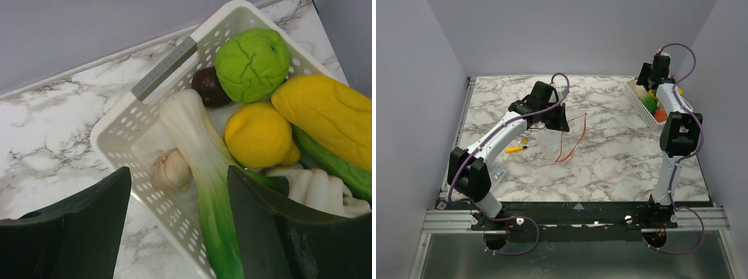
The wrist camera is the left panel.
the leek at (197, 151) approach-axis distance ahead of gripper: 0.06 metres
